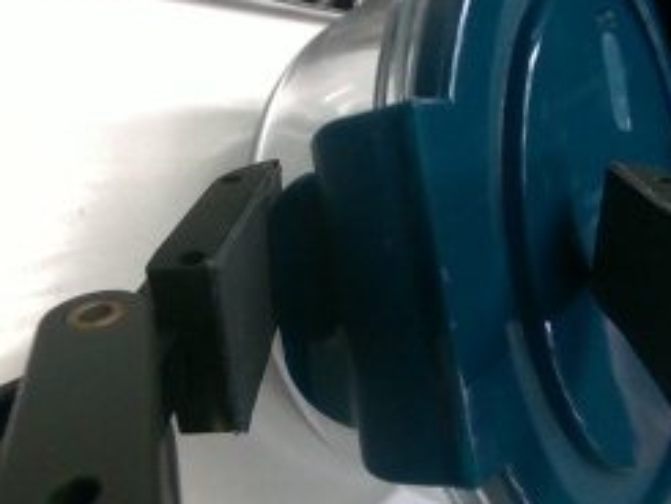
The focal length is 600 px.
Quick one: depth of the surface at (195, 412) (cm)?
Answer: 8cm
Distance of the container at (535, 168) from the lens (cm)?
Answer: 9cm
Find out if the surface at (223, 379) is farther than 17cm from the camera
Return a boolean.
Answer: false
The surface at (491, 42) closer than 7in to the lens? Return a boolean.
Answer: true
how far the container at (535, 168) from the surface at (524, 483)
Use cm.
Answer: 5cm
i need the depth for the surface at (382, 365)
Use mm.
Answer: 83mm
